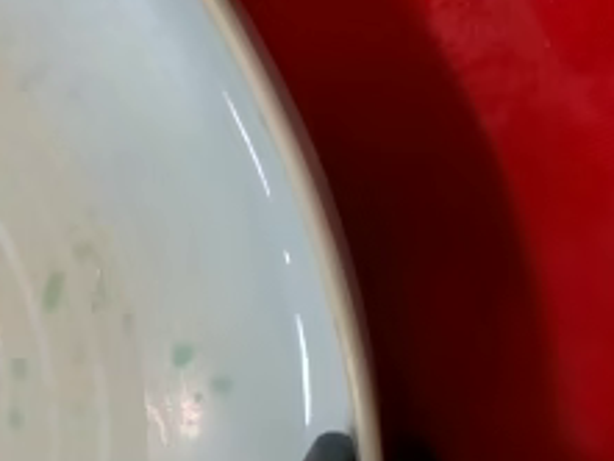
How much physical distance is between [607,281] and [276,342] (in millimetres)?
35

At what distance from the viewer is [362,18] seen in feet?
0.290

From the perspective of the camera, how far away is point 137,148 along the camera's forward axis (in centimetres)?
9.8

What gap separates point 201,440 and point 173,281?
0.019 meters

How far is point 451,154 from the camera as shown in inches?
3.50

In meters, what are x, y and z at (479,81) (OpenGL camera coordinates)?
(0.017, 0.014, -0.086)

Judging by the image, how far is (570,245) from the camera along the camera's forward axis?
0.087 m

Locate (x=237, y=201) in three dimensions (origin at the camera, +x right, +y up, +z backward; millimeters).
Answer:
(-7, 3, -95)

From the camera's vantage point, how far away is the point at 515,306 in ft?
0.298

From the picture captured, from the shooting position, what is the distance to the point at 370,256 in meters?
0.095

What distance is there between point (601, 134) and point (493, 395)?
0.098 ft

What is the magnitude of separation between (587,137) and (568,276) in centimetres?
1.4

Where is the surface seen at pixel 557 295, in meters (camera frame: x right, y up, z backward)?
(0.025, -0.006, -0.089)

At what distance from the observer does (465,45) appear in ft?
0.280

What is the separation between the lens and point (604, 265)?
8.6cm

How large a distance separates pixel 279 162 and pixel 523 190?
0.080 ft

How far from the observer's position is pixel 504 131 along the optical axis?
0.086 meters
